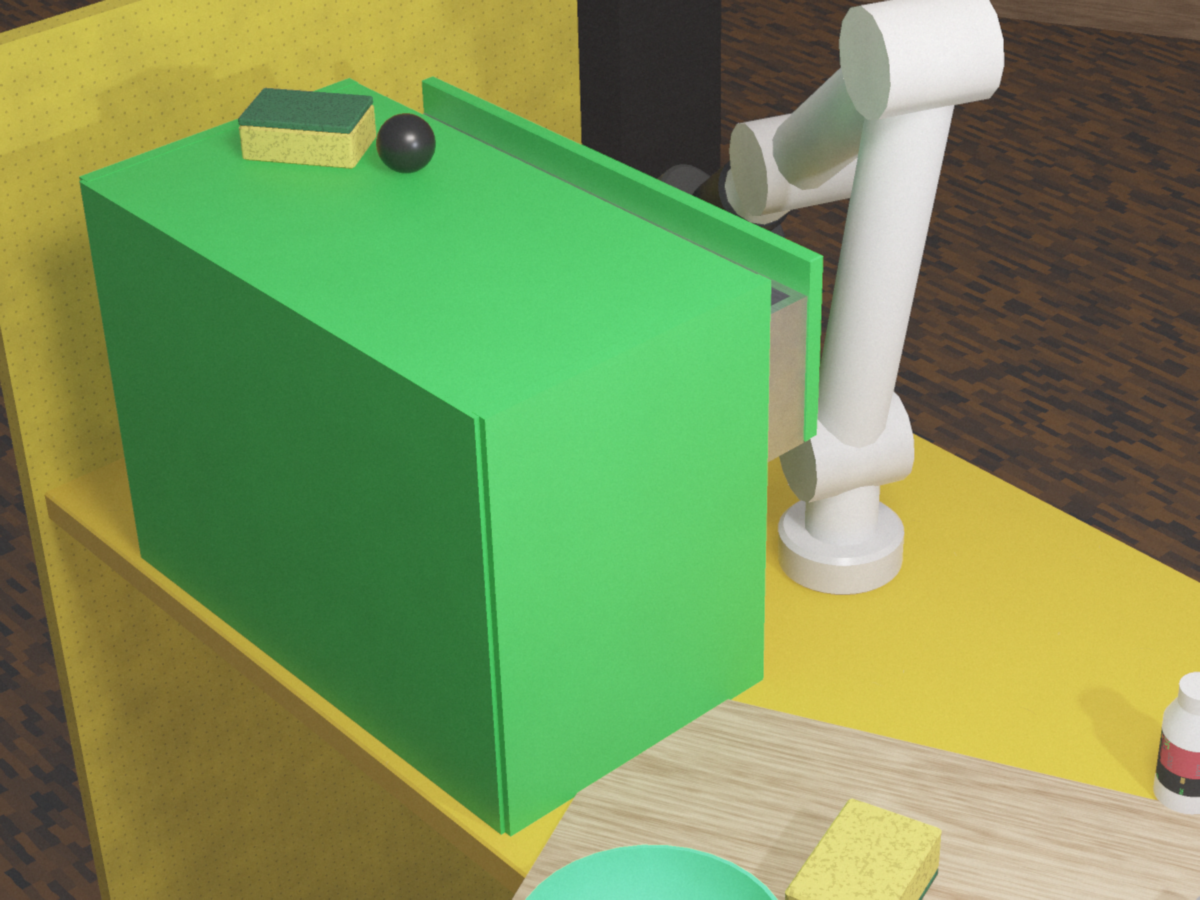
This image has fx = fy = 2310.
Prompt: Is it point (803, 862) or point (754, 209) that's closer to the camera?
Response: point (803, 862)

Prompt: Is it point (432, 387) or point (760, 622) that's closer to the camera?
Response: point (432, 387)

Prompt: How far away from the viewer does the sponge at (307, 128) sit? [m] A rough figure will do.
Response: 1.6 meters

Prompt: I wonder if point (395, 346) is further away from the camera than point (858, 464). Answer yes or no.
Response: no

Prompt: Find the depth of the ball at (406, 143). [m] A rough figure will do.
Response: 1.6 meters

